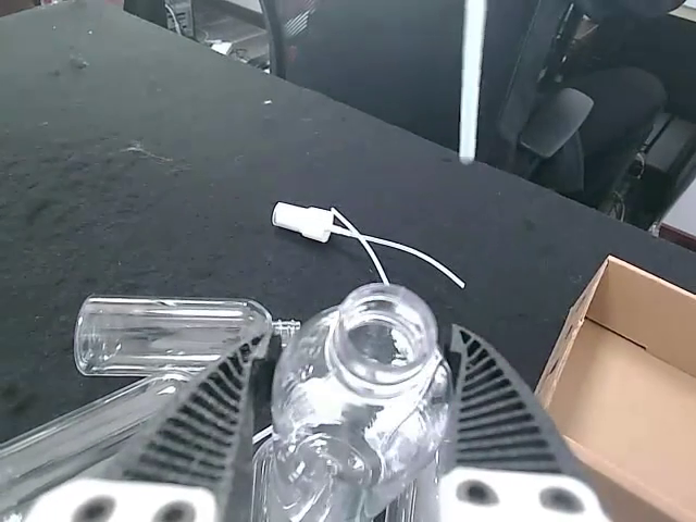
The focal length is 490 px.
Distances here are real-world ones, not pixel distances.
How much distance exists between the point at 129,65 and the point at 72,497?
546 millimetres

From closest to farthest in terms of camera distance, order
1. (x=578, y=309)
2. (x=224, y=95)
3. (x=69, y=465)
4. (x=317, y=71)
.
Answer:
(x=69, y=465)
(x=578, y=309)
(x=224, y=95)
(x=317, y=71)

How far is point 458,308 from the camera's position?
0.337 metres

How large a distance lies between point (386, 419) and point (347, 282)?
23.0 centimetres

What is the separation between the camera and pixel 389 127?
19.65 inches

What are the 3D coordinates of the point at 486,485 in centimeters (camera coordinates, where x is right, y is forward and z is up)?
(2.3, 7.9, -3.7)

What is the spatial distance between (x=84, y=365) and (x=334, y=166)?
0.257 m

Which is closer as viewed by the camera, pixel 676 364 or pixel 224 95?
pixel 676 364

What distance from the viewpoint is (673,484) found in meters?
0.267

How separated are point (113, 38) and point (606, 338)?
0.590 meters

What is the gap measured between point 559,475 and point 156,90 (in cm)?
51.0

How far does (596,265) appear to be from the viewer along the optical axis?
38.7 cm

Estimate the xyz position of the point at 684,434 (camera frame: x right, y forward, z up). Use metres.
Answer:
(0.203, 0.292, -0.107)

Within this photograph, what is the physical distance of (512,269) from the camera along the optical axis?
0.373 m

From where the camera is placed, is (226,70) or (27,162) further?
(226,70)

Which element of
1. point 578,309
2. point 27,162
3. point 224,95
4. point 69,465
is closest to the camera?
point 69,465

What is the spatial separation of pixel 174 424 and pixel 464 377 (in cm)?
6.1

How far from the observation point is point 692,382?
322 millimetres

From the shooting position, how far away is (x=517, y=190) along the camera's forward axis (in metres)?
0.450

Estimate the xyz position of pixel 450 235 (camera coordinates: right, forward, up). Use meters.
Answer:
(0.086, 0.392, 0.015)

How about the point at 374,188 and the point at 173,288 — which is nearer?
the point at 173,288

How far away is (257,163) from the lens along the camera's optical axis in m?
0.424

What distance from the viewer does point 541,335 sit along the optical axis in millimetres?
328
